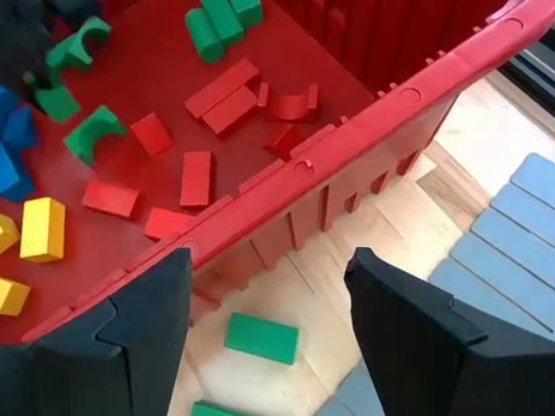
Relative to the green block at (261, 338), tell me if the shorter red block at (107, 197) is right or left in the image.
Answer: left
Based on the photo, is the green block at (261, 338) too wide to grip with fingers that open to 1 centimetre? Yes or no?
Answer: Yes
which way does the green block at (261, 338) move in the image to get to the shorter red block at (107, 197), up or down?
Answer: up
